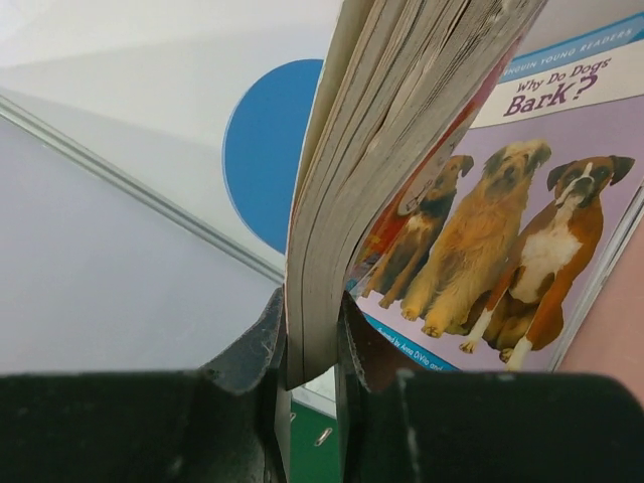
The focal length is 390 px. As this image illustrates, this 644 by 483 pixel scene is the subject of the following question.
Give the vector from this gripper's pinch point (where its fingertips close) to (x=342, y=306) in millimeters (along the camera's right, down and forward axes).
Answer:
(9, -1, -28)

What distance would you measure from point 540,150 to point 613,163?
0.147 ft

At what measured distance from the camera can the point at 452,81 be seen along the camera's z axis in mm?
89

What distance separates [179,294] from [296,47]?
24.63 inches

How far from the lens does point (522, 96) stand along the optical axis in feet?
0.84

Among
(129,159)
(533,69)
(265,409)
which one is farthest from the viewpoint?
(129,159)

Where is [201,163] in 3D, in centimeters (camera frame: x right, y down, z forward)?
(-21.7, -14.4, 72.0)

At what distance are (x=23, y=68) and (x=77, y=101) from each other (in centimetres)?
8.5

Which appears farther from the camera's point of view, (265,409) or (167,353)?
(167,353)

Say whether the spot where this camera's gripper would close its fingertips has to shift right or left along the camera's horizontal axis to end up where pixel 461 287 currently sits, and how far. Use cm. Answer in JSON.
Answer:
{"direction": "right", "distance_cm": 7.9}

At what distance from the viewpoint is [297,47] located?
0.44 m

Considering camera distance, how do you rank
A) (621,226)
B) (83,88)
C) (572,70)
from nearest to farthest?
(621,226) → (572,70) → (83,88)

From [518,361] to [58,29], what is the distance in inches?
25.79

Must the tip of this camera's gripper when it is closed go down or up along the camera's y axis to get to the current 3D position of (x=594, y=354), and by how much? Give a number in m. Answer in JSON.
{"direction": "down", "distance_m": 0.023}

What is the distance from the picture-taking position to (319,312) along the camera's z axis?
0.11m

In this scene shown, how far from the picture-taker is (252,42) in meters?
0.45

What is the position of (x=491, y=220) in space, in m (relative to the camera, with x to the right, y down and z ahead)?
(0.097, -0.012, 0.221)

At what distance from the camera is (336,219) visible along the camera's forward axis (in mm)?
101

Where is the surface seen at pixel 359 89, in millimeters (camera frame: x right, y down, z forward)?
(9, -34, 87)

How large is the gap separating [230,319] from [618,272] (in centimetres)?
86.8

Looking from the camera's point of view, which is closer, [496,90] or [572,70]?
[572,70]

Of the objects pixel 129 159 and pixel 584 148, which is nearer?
pixel 584 148

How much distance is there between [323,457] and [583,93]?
66.8cm

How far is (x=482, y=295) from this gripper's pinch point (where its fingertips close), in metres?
0.10

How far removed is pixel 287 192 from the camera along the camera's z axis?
38.7cm

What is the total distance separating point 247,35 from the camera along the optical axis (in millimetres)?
445

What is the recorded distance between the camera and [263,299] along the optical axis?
1.00 m
